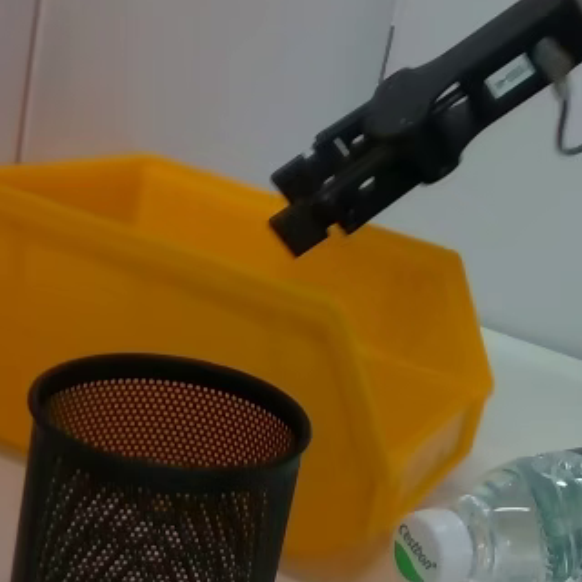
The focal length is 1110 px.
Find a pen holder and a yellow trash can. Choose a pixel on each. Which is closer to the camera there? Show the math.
Pen holder: at (179, 490), depth ≈ 30.3 cm
Yellow trash can: at (142, 253), depth ≈ 44.3 cm
Comparison: 30.3 < 44.3
Answer: pen holder
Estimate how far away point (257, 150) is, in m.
0.72
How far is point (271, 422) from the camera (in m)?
0.36
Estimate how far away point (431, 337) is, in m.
0.54
